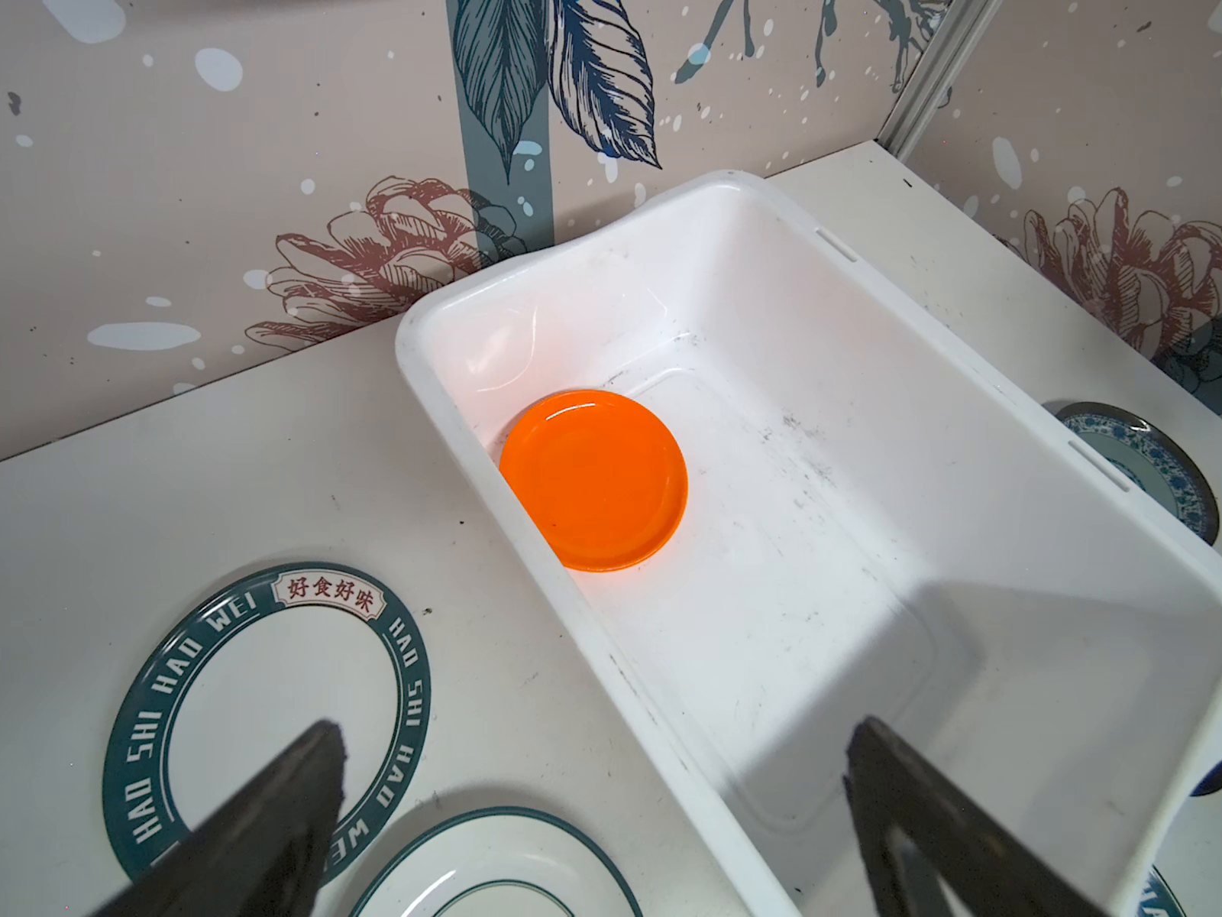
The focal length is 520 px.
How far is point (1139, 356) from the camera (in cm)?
57.6
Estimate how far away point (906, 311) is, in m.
0.35
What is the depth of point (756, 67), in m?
0.55
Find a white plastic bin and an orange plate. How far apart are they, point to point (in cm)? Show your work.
White plastic bin: pixel (910, 565), depth ≈ 41.8 cm
Orange plate: pixel (594, 472), depth ≈ 42.3 cm
Offset in the image plane ≈ 26.6 cm
Depth offset = 42.3 - 41.8 = 0.5 cm
Straight-line distance = √(offset in the image plane² + depth offset²) = √(26.6² + 0.5²) = 26.6 cm
